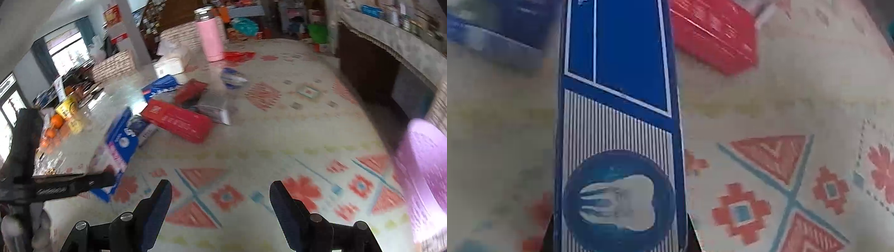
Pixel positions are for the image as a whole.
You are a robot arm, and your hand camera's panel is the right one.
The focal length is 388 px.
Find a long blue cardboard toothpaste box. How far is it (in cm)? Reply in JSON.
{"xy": [617, 109], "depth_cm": 9.9}
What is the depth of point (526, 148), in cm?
17.1
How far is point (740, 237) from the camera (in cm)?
18.5
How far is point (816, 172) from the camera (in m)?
0.226
